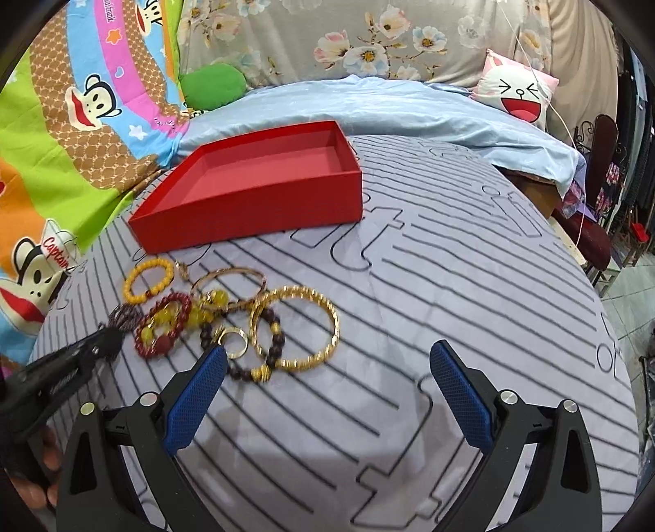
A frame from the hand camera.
Operator: what depth is the red box at column 254, row 192 at
Robot: 0.195 metres.
